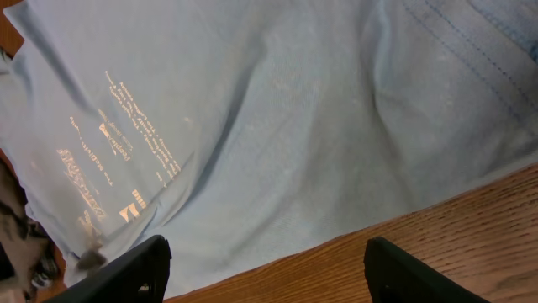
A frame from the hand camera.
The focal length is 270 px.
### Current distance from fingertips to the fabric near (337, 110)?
9.5 cm.

